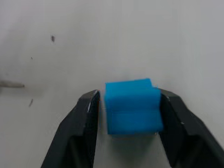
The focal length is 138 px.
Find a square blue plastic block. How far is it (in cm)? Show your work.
Pixel: (132, 106)
Edge pixels: (131, 80), (135, 133)
Span in pixels = sqrt((135 - 131)^2 + (133 - 80)^2) = 53 px
Physical span: about 3.3 cm
Distance = focal length * physical span / span in pixels = 138 * 3.3 / 53 = 8.6 cm
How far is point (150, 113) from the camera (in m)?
0.081
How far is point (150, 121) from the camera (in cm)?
7.9
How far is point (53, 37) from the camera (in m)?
0.140
